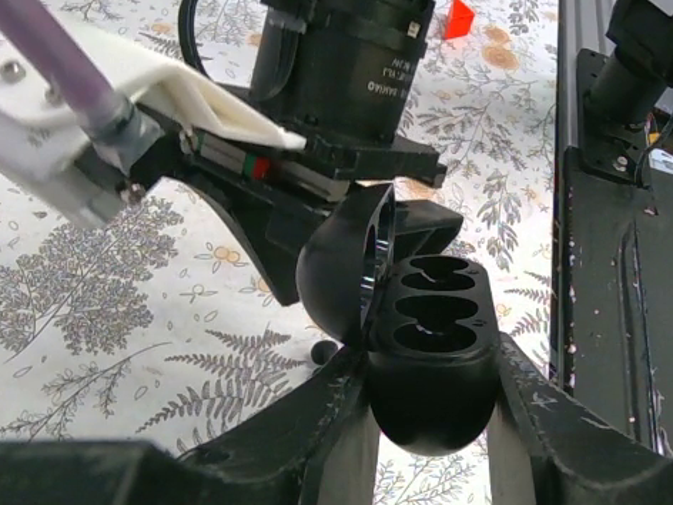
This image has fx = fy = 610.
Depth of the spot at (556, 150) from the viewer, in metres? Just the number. 0.571
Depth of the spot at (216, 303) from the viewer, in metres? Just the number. 0.393
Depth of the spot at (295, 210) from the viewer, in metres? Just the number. 0.197
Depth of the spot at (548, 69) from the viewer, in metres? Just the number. 0.626
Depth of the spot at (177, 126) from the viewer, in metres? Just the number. 0.176
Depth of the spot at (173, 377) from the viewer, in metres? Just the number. 0.360
